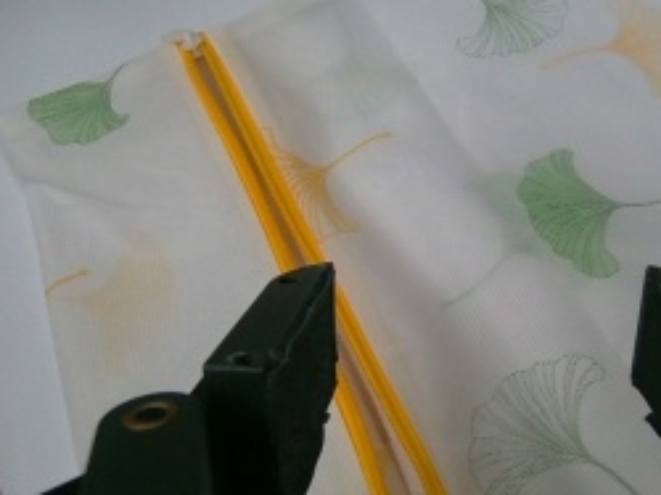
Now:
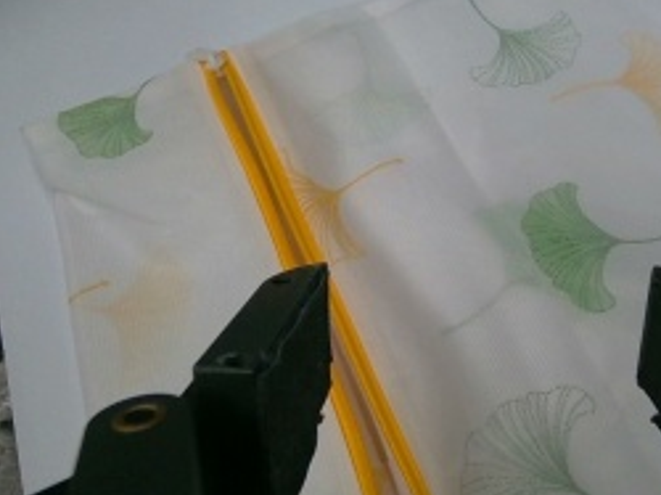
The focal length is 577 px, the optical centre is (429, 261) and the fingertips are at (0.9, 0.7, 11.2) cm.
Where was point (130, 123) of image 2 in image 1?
[105, 108]
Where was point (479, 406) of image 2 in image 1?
[484, 379]
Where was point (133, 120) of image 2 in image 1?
[108, 105]
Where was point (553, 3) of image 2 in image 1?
out of view
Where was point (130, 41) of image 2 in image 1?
[103, 26]
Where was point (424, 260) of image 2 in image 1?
[418, 233]
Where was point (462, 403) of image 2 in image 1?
[465, 378]
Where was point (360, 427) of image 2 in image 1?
[361, 409]
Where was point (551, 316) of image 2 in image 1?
[554, 283]
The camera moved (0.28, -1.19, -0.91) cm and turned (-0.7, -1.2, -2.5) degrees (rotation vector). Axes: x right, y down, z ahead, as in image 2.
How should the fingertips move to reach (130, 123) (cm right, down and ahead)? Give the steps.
Same point in image 1: (105, 108)
Lens distortion: small
With the camera's turn undone = (105, 108) rotated by (0.7, 1.2, 2.5) degrees = (127, 89)
Shift in y = 89 - 123 = -34 px
Pixels from centre = 89 - 261 = -172 px
Depth = (focal length · move down - pixels from centre · move ahead) / shift = (577 · (-1.19) - (-172) · (-0.91)) / (-34) = (-686.63 - 156.52) / (-34) = -843.15 / (-34) = 24.8 cm
Right of the camera ≈ -13.0 cm
Down from the camera ≈ -6.0 cm
From the fingertips = (right, down, depth) - fingertips = (-13.0, -6.0, 24.8) - (0.9, 0.7, 11.2) = (-13.9, -6.7, 13.6) cm
Between the fingers? no
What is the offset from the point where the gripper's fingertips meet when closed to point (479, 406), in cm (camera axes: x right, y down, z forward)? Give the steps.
Same point in image 1: (484, 379)
Lens distortion: small
With the camera's turn undone = (484, 379) rotated by (0.7, 1.2, 2.5) degrees = (491, 374)
Shift in y = 374 - 406 = -32 px
Pixels from centre = 374 - 261 = 113 px
Depth = (focal length · move down - pixels from centre · move ahead) / shift = (577 · (-1.19) - 113 · (-0.91)) / (-32) = (-686.63 - (-102.83)) / (-32) = -583.8 / (-32) = 18.2 cm
Right of the camera = (x - centre x) · depth / focal length = (479 - 429) · 18.2 / 577 = 1.6 cm
Down from the camera = (y - centre y) · depth / focal length = (406 - 261) · 18.2 / 577 = 4.6 cm
From the fingertips = (right, down, depth) - fingertips = (1.6, 4.6, 18.2) - (0.9, 0.7, 11.2) = (0.7, 3.9, 7.0) cm
Between the fingers? no
